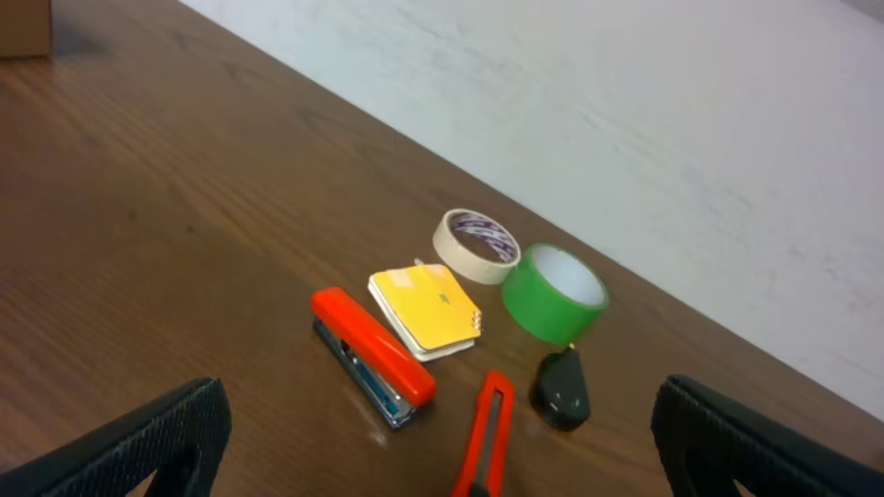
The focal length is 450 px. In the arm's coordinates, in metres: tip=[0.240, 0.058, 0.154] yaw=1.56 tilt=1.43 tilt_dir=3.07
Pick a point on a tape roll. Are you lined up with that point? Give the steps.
Tape roll: at (464, 222)
Spot straight below the gripper: below the picture
Error right in the picture ~ 0.090 m
Error up in the picture ~ 0.358 m
Picture right, in the arm's axes = (cos(yaw), sin(yaw)) = (cos(1.56), sin(1.56)) = (0.011, 1.000)
Picture up, in the arm's axes = (-sin(yaw), cos(yaw)) = (-1.000, 0.011)
Move = error right * picture right + error up * picture up = 0.090 * (0.011, 1.000) + 0.358 * (-1.000, 0.011) = (-0.357, 0.094) m
New position = tip + move = (0.240, 0.058) + (-0.357, 0.094) = (-0.117, 0.152) m
Length of the move = sqrt((-0.357)**2 + 0.094**2) = 0.369 m
Lined up (within 0.02 m)? 0.369 >= 0.02, so no
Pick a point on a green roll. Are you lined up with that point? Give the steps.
Green roll: at (554, 290)
Spot straight below the gripper: below the picture
Error right in the picture ~ 0.154 m
Error up in the picture ~ 0.241 m
Picture right, in the arm's axes = (cos(yaw), sin(yaw)) = (cos(1.56), sin(1.56)) = (0.011, 1.000)
Picture up, in the arm's axes = (-sin(yaw), cos(yaw)) = (-1.000, 0.011)
Move = error right * picture right + error up * picture up = 0.154 * (0.011, 1.000) + 0.241 * (-1.000, 0.011) = (-0.239, 0.157) m
New position = tip + move = (0.240, 0.058) + (-0.239, 0.157) = (0.001, 0.215) m
Length of the move = sqrt((-0.239)**2 + 0.157**2) = 0.286 m
Lined up (within 0.02 m)? 0.286 >= 0.02, so no
